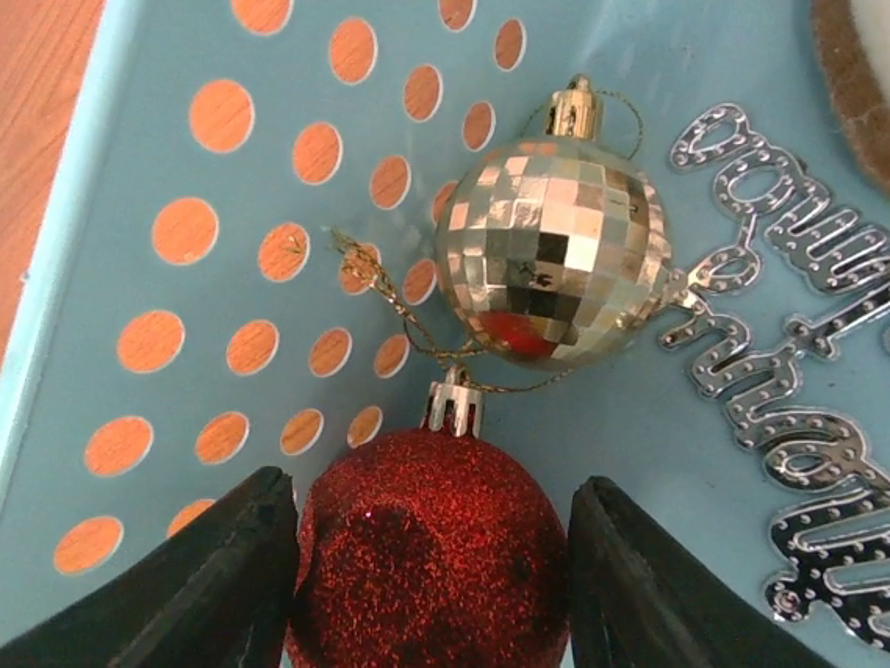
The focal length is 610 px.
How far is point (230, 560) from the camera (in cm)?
6.8
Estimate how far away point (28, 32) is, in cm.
27.0
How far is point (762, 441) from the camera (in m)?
0.097
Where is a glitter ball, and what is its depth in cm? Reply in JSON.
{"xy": [429, 551], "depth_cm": 8.3}
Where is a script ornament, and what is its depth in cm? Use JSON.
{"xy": [787, 384], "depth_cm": 9.5}
